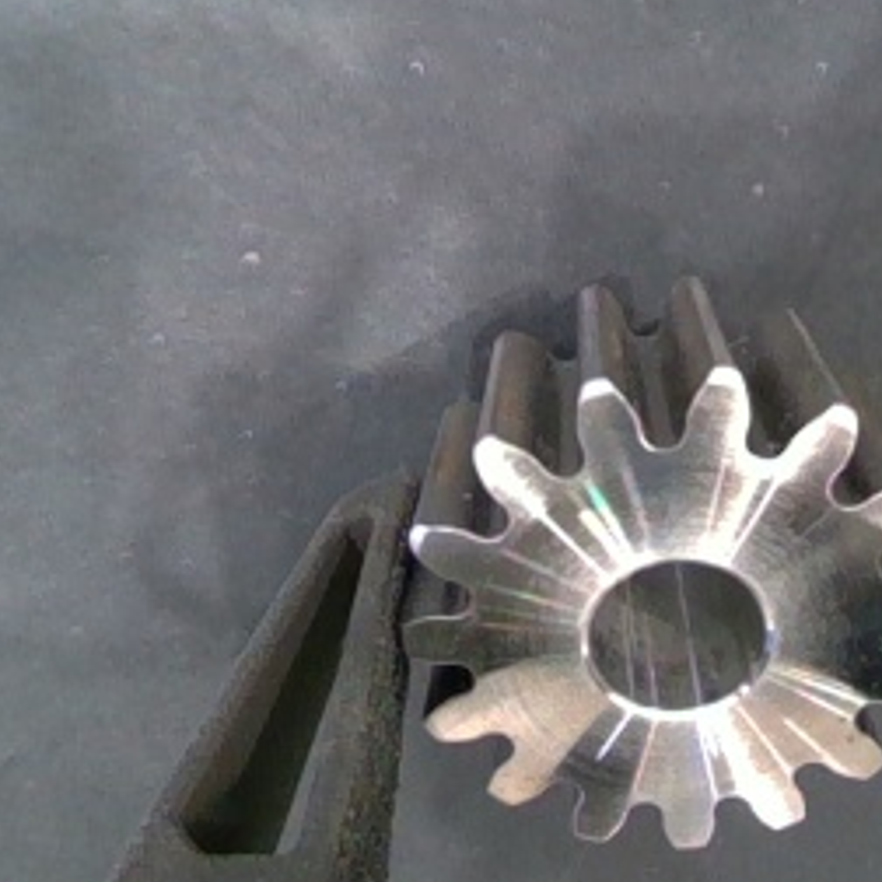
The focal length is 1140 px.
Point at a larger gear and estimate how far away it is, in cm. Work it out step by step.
Position in the image: (677, 628)
Endpoints: (519, 802), (839, 404)
Apparent span = sqrt((839 - 519)**2 + (802 - 404)**2) = 511 px
True span ~ 4.7 cm
Depth = focal length * true span / apparent span = 1140 * 4.7 / 511 = 10.5 cm
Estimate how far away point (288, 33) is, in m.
0.121
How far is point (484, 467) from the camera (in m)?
0.096
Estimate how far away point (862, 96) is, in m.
0.121
